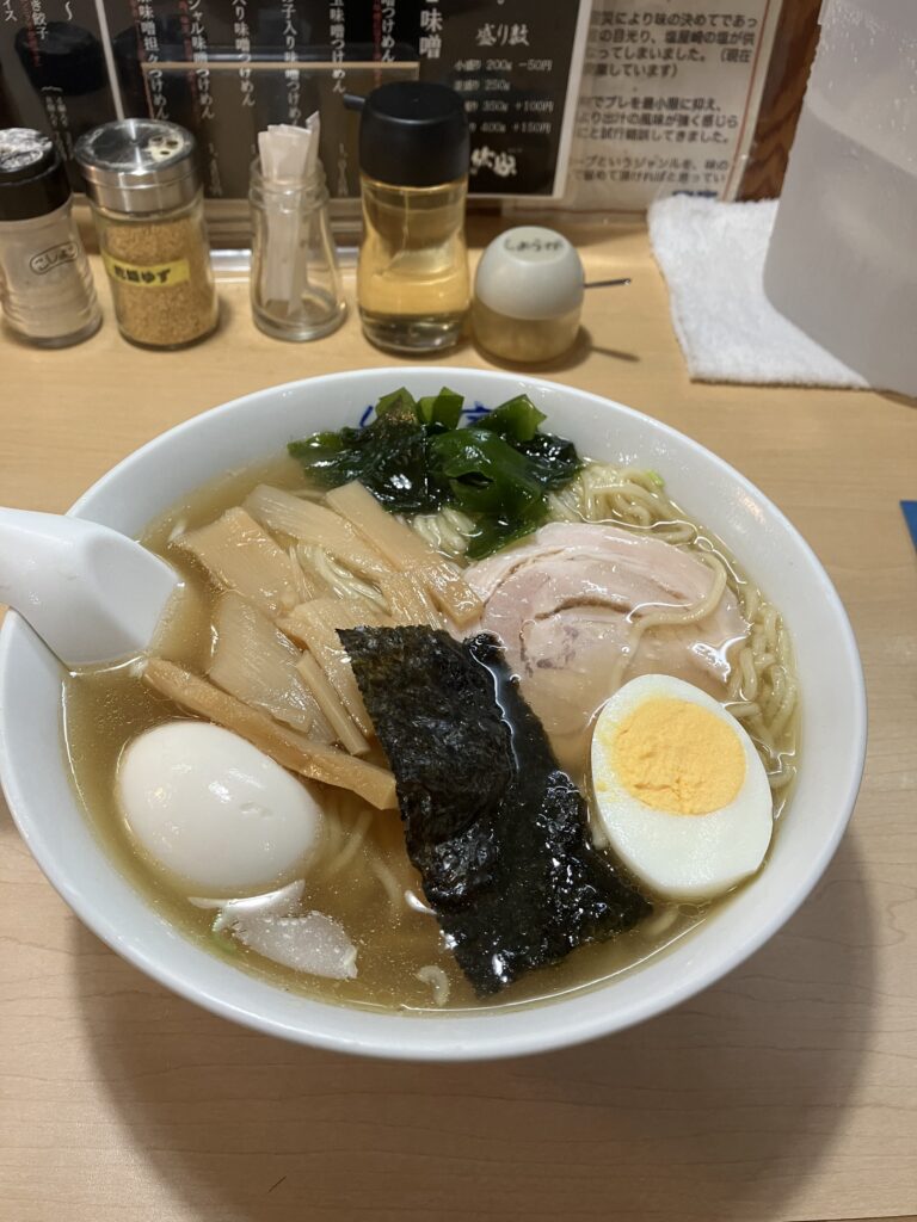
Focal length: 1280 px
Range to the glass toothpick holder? Approximately 24.6 inches
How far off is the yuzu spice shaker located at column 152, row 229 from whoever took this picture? Approximately 23.2 inches
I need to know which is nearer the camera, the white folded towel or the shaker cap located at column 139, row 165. The shaker cap
